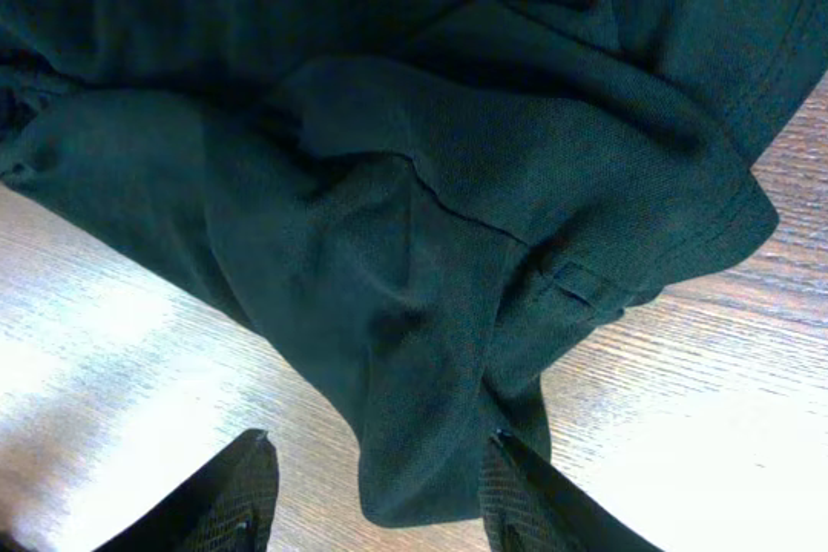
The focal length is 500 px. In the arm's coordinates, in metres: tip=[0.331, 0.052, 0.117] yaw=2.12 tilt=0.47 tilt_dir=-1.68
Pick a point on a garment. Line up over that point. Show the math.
Garment: pixel (411, 307)
Spot straight below the gripper: (469, 339)
Offset right in the image ≈ -0.024 m
Offset up in the image ≈ 0.008 m
Image right, in the arm's axes = (cos(yaw), sin(yaw)) = (cos(2.12), sin(2.12)) = (-0.522, 0.853)
Image up, in the arm's axes = (-sin(yaw), cos(yaw)) = (-0.853, -0.522)
Move = offset right * image right + offset up * image up = -0.024 * (-0.522, 0.853) + 0.008 * (-0.853, -0.522) = (0.006, -0.025) m
New position = tip + move = (0.331, 0.052) + (0.006, -0.025) = (0.337, 0.027) m
Length of the move = sqrt(0.006^2 + (-0.025)^2) = 0.026 m
Lined up before moving (within 0.02 m)? 0.026 >= 0.02, so no
